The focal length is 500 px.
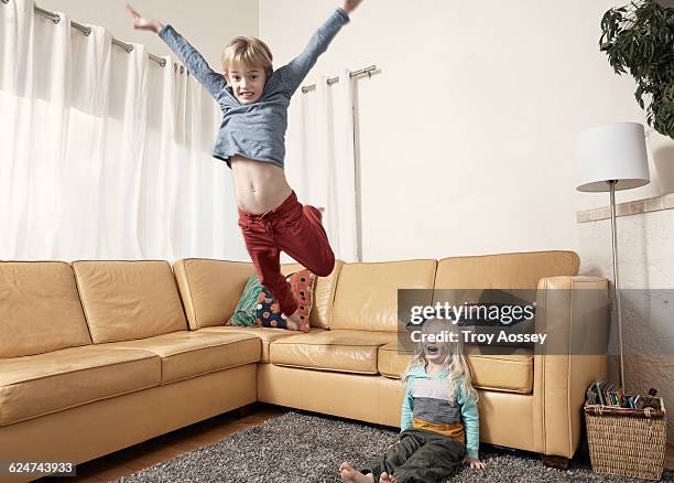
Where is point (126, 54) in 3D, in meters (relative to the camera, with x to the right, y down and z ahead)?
(-1.44, -1.27, 3.39)

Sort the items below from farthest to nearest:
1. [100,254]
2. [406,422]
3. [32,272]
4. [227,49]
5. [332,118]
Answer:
[332,118], [100,254], [32,272], [406,422], [227,49]

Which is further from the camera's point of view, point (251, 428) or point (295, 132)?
point (295, 132)

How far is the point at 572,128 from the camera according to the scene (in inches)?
114

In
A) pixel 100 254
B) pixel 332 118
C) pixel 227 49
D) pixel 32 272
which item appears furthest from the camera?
pixel 332 118

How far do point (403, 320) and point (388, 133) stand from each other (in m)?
1.47

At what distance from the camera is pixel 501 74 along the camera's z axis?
318 centimetres

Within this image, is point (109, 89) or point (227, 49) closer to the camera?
point (227, 49)

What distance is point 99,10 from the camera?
329cm

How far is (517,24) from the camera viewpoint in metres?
3.14

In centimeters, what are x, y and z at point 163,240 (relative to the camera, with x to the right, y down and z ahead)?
(-121, 0, 346)

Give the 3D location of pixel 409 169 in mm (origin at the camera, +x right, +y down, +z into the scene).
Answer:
(508, -508, 3502)

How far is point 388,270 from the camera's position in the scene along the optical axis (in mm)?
3070

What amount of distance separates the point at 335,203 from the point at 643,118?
200 cm

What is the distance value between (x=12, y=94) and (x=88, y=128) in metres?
0.45

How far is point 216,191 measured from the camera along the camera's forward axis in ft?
12.9

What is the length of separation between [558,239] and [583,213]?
27 centimetres

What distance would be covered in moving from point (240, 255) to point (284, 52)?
1.79 meters

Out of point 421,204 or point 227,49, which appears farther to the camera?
point 421,204

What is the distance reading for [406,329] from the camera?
2660 millimetres

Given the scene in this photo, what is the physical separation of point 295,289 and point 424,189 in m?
1.13

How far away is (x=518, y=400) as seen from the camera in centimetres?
195

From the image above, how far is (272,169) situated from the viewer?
176cm
